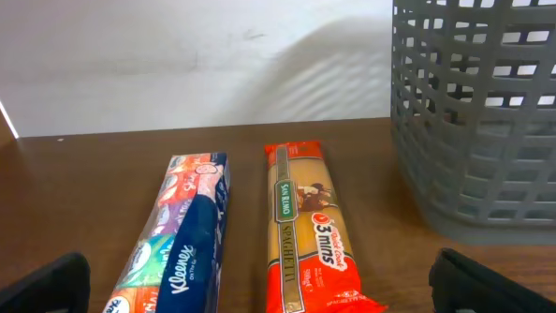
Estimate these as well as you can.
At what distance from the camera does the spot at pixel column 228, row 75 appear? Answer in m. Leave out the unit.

0.570

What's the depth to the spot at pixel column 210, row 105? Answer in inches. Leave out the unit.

23.5

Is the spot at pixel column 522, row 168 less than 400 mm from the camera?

yes

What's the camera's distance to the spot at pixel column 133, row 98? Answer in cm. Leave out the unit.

59.0

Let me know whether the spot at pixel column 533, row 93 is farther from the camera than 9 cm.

yes

